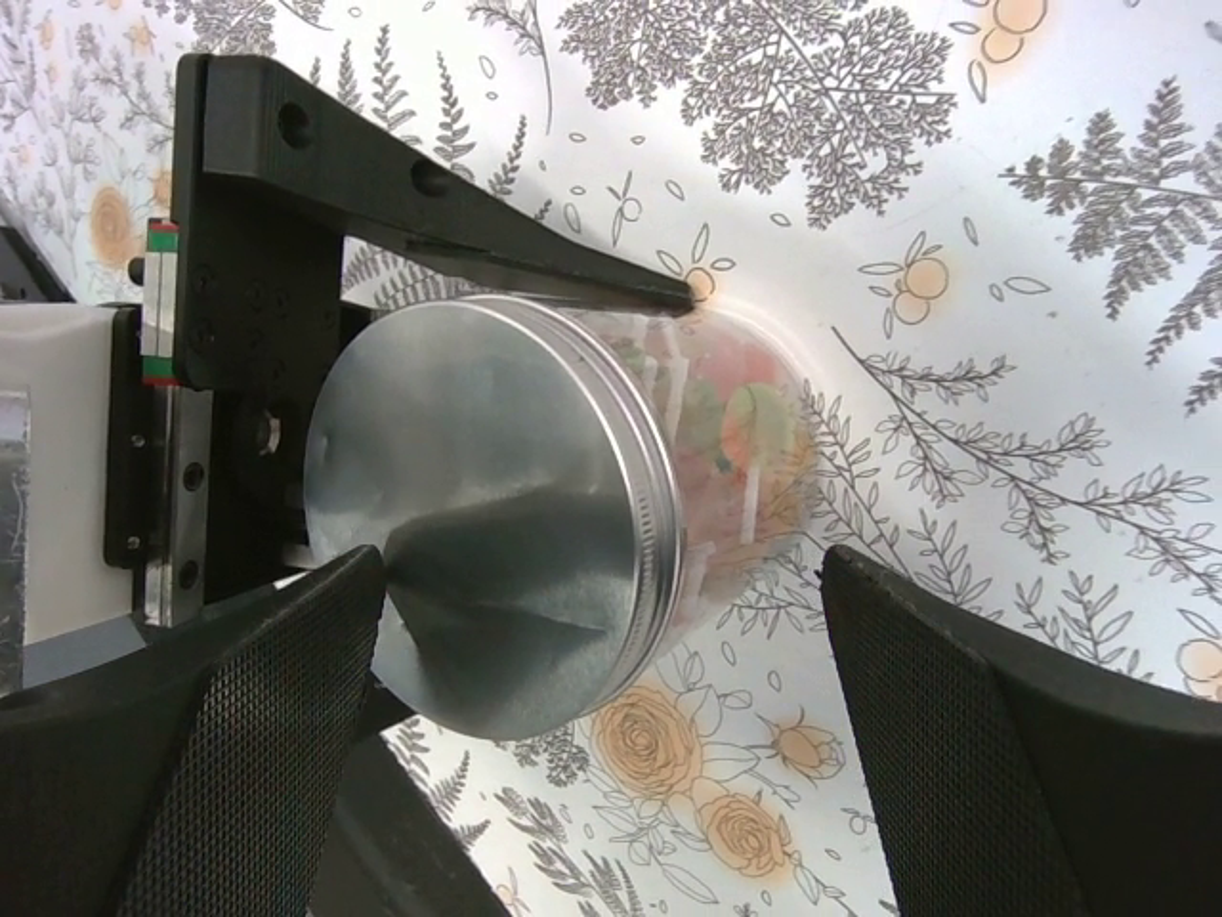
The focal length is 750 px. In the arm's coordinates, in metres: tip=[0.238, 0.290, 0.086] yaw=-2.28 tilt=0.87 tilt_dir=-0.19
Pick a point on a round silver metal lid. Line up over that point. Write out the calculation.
Round silver metal lid: pixel (485, 447)
Spot straight below the gripper: (604, 563)
Offset right in the image ≈ -0.010 m
Offset up in the image ≈ 0.024 m
Image right, in the arm's axes = (cos(yaw), sin(yaw)) = (cos(-2.28), sin(-2.28)) = (-0.651, -0.759)
Image up, in the arm's axes = (-sin(yaw), cos(yaw)) = (0.759, -0.651)
Move = offset right · image right + offset up · image up = -0.010 · (-0.651, -0.759) + 0.024 · (0.759, -0.651) = (0.025, -0.008) m
Goal = tip + move = (0.238, 0.290) + (0.025, -0.008) = (0.263, 0.282) m
Distance to move = √(0.025² + (-0.008)²) = 0.026 m
Already lined up (within 0.02 m)? 0.026 ≥ 0.02, so no
